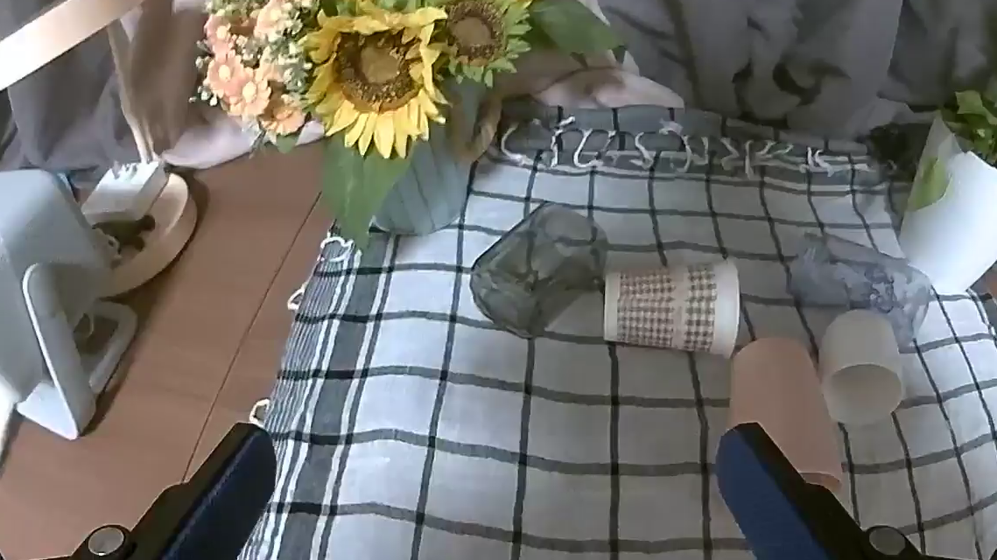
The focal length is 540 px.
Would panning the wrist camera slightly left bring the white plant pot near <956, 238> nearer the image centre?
no

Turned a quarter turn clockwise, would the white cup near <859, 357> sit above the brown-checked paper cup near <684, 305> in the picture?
no

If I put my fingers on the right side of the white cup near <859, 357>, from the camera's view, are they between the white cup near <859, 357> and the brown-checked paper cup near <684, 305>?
no

